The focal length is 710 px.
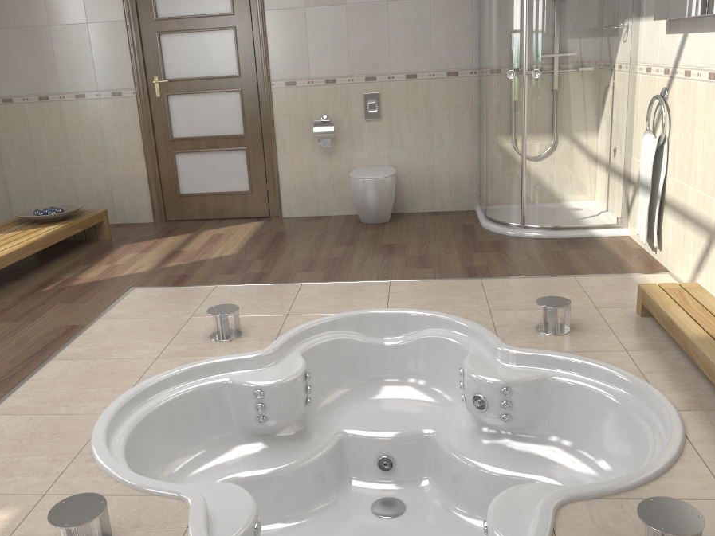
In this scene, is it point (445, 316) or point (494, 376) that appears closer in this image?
point (494, 376)

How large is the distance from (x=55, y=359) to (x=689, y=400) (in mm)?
2603

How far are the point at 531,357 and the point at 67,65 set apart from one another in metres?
4.34

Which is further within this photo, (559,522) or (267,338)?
(267,338)

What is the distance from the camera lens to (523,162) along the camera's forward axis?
4.59m

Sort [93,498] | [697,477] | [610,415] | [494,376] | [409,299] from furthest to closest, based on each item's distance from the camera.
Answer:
[409,299] > [494,376] > [610,415] > [697,477] > [93,498]

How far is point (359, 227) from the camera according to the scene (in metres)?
5.21

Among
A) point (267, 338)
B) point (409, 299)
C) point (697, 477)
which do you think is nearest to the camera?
point (697, 477)

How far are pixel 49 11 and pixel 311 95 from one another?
6.85 feet

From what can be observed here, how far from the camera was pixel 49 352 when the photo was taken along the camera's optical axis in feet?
10.6

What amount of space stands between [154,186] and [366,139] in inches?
68.9

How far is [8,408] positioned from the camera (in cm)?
271

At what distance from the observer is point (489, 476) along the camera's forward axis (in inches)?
113

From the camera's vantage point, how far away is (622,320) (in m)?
3.24

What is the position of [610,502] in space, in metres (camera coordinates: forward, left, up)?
(1.99, -0.70, -0.65)

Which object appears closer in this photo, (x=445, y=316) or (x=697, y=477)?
(x=697, y=477)

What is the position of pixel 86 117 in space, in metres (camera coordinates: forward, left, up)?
(5.54, 2.14, 1.19)

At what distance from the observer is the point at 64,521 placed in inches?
71.2

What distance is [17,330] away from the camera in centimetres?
353

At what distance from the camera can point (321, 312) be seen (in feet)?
11.6

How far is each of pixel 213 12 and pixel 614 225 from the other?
3.26 m

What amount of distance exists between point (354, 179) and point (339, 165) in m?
0.48

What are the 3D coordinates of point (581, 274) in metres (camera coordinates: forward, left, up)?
(3.90, -1.22, -0.03)
